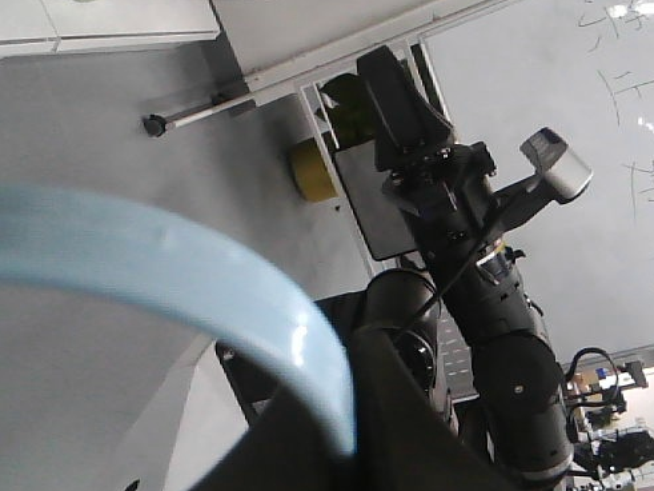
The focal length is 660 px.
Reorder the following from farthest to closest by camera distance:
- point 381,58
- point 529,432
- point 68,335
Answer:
1. point 68,335
2. point 529,432
3. point 381,58

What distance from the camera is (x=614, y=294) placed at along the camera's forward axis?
79.75 inches

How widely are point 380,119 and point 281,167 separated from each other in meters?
2.312

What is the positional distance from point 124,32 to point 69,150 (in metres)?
0.315

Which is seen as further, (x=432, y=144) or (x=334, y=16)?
(x=334, y=16)

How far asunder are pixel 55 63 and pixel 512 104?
123.9cm

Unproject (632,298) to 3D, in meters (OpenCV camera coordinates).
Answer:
(0.936, 0.161, 2.015)

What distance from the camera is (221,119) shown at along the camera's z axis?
7.661 feet

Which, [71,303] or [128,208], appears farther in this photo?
[71,303]

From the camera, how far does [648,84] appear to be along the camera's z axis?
1.799m

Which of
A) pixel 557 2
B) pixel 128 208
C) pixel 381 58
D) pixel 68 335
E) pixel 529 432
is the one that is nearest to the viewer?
pixel 128 208

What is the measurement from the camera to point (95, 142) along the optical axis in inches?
64.93

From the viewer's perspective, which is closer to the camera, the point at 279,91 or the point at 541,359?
the point at 541,359

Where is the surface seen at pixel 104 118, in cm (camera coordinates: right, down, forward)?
(-57.6, -33.0, 171.2)

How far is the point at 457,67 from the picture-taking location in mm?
1907

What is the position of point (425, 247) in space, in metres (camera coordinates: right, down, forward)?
(0.068, 0.002, 0.453)

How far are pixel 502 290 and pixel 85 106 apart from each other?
1455 millimetres

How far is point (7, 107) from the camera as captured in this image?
1.410 meters

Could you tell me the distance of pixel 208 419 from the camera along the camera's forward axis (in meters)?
0.718

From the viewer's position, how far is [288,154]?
2829 mm

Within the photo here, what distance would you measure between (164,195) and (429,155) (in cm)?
152.5

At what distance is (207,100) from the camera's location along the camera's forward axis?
227.9 centimetres

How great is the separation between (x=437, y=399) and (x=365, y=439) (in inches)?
16.56
